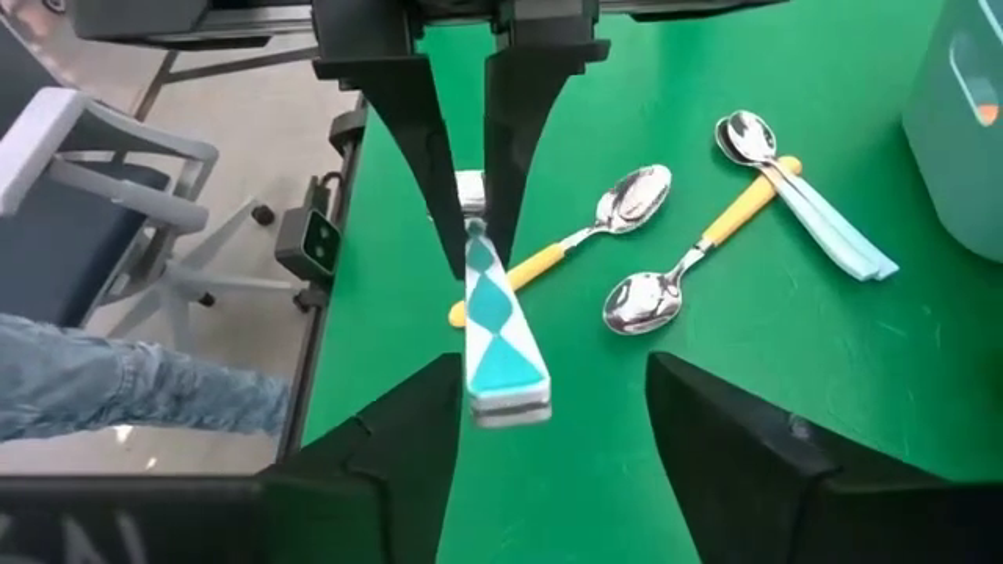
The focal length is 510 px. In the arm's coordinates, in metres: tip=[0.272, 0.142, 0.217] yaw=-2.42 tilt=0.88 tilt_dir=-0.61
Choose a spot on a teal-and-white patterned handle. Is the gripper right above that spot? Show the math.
Teal-and-white patterned handle: pixel (502, 336)
Where the gripper would land: (555, 373)
Error right in the image ≈ -0.009 m
Error up in the image ≈ 0.005 m
Image right, in the arm's axes = (cos(yaw), sin(yaw)) = (cos(-2.42), sin(-2.42)) = (-0.751, -0.661)
Image up, in the arm's axes = (-sin(yaw), cos(yaw)) = (0.661, -0.751)
Move = error right × image right + error up × image up = -0.009 × (-0.751, -0.661) + 0.005 × (0.661, -0.751) = (0.010, 0.002) m
New position = tip + move = (0.272, 0.142) + (0.010, 0.002) = (0.282, 0.144) m
Distance to move = √(0.010² + 0.002²) = 0.010 m
Lined up (within 0.02 m)? 0.010 < 0.02, so yes
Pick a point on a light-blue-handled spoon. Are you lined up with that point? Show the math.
Light-blue-handled spoon: pixel (815, 195)
Where the gripper would land: (555, 373)
Error right in the image ≈ 0.145 m
Error up in the image ≈ 0.181 m
Image right, in the arm's axes = (cos(yaw), sin(yaw)) = (cos(-2.42), sin(-2.42)) = (-0.751, -0.661)
Image up, in the arm's axes = (-sin(yaw), cos(yaw)) = (0.661, -0.751)
Move = error right × image right + error up × image up = 0.145 × (-0.751, -0.661) + 0.181 × (0.661, -0.751) = (0.011, -0.232) m
New position = tip + move = (0.272, 0.142) + (0.011, -0.232) = (0.283, -0.090) m
Distance to move = √(0.011² + (-0.232)²) = 0.232 m
Lined up (within 0.02 m)? 0.232 ≥ 0.02, so no
